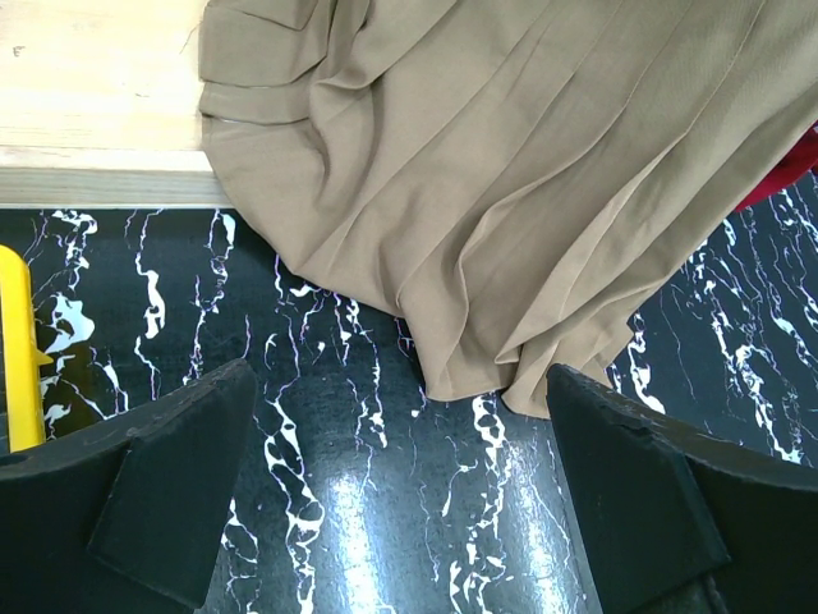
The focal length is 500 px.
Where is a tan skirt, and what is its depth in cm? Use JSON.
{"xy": [495, 172], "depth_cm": 38.0}
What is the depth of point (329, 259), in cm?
37.8
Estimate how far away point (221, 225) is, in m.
0.40
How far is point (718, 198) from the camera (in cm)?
30.9
